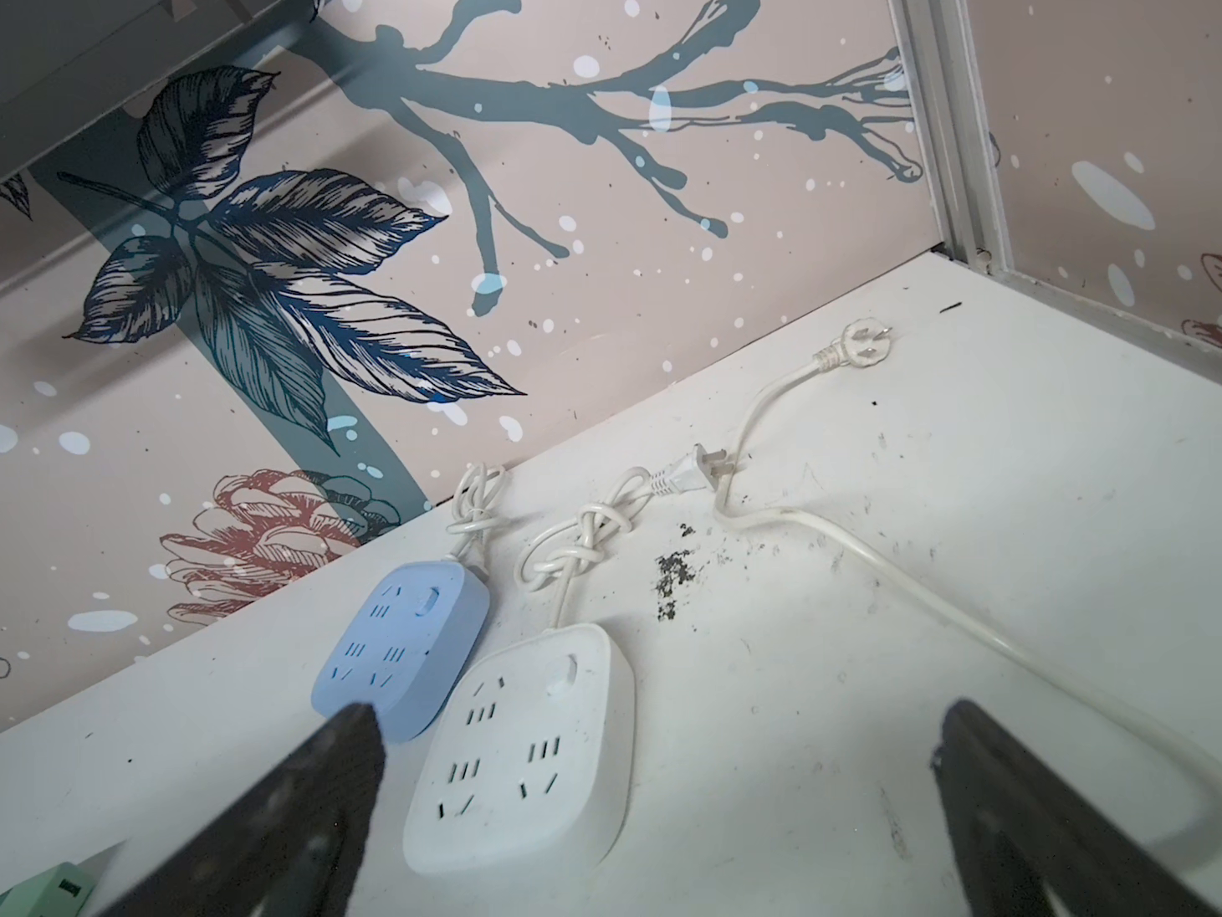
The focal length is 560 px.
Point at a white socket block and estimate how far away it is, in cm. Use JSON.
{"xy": [520, 793], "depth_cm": 23.1}
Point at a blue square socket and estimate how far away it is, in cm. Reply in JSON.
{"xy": [397, 660], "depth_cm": 33.1}
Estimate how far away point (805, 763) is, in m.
0.220
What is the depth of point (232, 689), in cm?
45.9
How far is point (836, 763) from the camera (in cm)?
21.5
